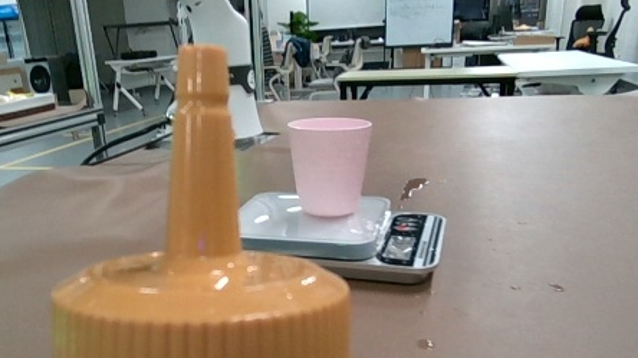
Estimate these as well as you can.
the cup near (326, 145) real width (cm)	6.6
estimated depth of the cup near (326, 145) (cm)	48.8
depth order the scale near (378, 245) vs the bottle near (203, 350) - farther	scale
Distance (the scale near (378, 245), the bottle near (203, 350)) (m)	0.425
